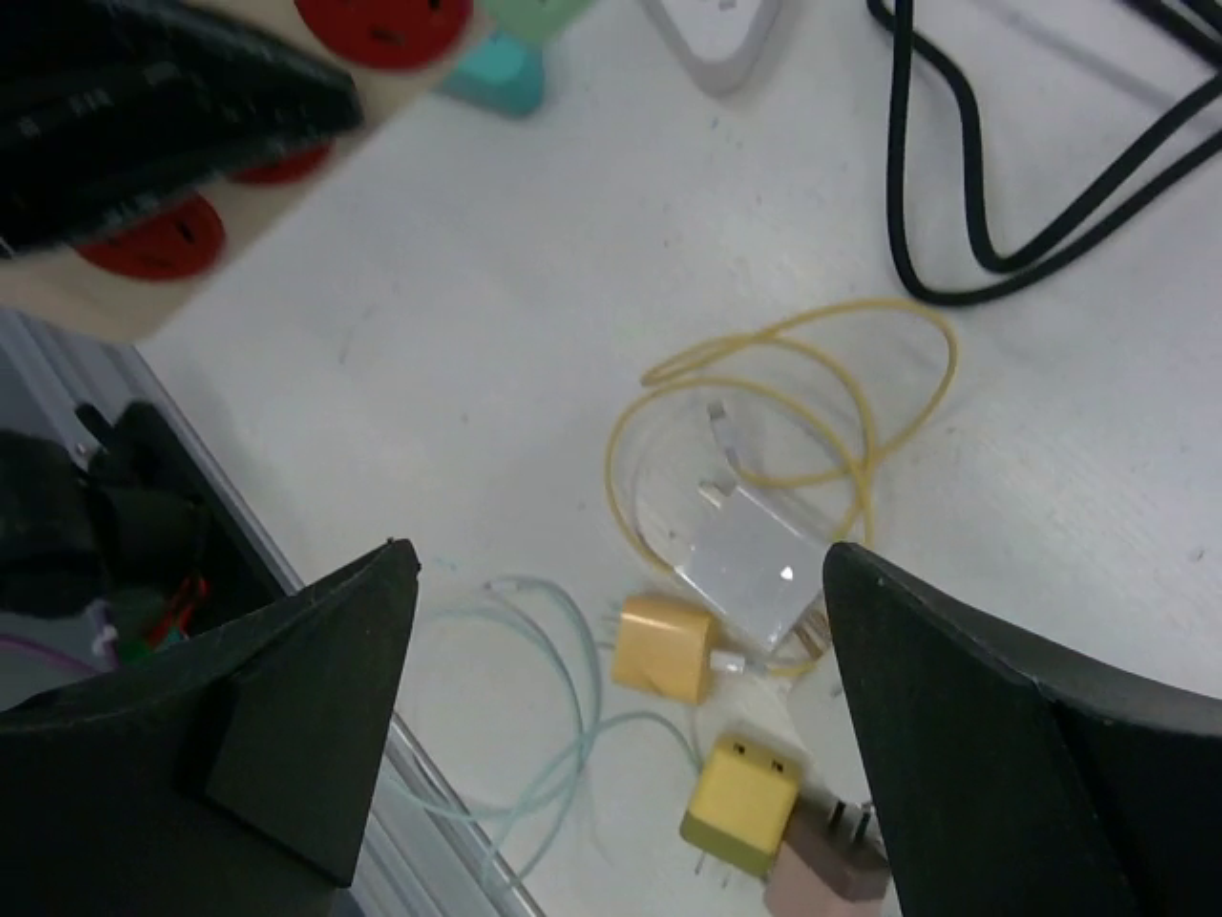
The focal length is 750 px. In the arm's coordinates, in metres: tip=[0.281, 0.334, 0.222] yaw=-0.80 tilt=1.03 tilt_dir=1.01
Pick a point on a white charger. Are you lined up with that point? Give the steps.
White charger: at (751, 570)
Spot straight below the gripper: (782, 556)
Offset right in the image: about -0.013 m
Offset up in the image: about -0.006 m
Image right, in the arm's axes = (cos(yaw), sin(yaw)) = (cos(-0.80), sin(-0.80)) = (0.697, -0.717)
Image up, in the arm's axes = (-sin(yaw), cos(yaw)) = (0.717, 0.697)
Move = offset right * image right + offset up * image up = -0.013 * (0.697, -0.717) + (-0.006) * (0.717, 0.697) = (-0.013, 0.005) m
Target = tip + move = (0.281, 0.334) + (-0.013, 0.005) = (0.268, 0.339) m
Length of the move = sqrt((-0.013)^2 + 0.005^2) = 0.014 m
Lined up (within 0.02 m)? 0.014 < 0.02, so yes
